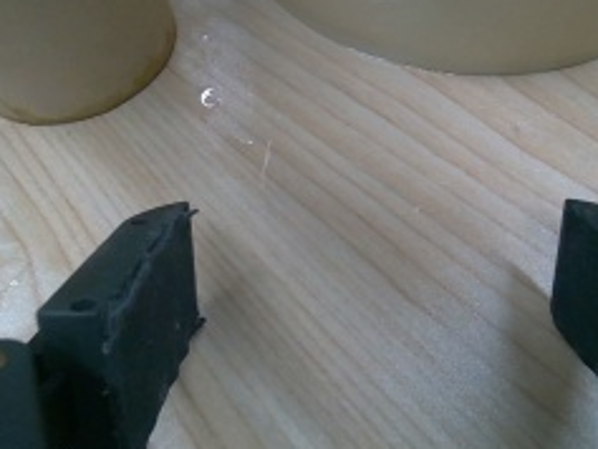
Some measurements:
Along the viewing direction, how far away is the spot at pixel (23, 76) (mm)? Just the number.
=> 114
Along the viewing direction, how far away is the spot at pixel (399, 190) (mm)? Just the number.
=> 118
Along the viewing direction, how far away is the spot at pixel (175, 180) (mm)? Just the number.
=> 121
